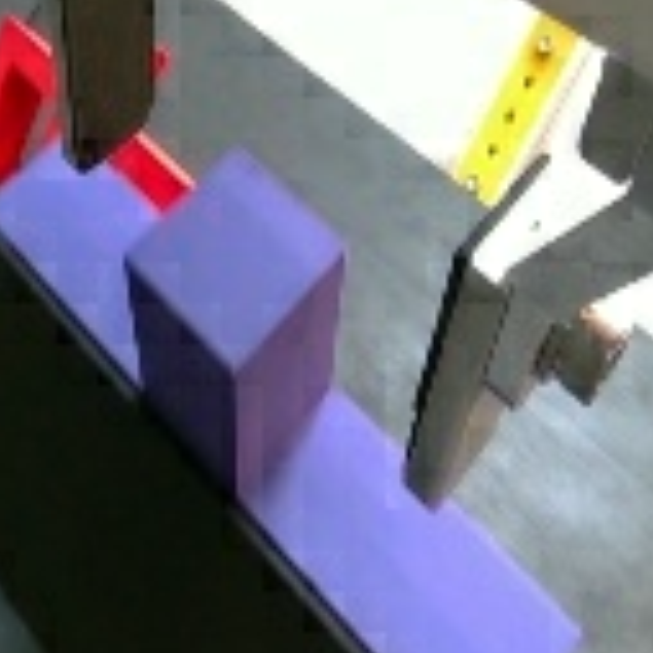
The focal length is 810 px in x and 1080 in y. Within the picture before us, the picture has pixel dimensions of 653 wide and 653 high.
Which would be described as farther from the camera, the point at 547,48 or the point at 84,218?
the point at 547,48

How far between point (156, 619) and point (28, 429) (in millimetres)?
48

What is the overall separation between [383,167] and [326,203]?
0.04m

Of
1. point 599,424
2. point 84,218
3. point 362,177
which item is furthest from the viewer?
point 362,177

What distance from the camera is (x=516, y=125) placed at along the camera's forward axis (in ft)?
1.87

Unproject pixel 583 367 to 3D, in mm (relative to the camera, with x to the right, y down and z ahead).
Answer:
(38, 5, 128)

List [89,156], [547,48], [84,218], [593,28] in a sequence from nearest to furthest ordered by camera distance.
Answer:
1. [593,28]
2. [89,156]
3. [84,218]
4. [547,48]

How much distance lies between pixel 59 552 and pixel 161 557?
0.091 ft

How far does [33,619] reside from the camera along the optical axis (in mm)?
176

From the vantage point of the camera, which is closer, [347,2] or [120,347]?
[120,347]

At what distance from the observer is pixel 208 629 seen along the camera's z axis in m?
0.16

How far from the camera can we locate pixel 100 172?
20.7 centimetres

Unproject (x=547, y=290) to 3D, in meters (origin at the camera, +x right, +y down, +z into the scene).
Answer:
(0.027, -0.003, 0.105)

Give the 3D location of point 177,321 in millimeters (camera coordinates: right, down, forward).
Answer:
(-27, -1, 146)

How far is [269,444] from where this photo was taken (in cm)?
16.6

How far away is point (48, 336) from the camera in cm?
18.1

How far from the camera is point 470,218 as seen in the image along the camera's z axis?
20.02 inches

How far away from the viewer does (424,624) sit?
155 mm

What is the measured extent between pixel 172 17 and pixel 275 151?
0.13 metres

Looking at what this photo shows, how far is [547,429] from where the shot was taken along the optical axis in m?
0.43

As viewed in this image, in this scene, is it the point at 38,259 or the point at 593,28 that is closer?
the point at 593,28

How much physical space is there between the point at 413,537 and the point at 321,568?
0.02m

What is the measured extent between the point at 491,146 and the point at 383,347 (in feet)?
0.57
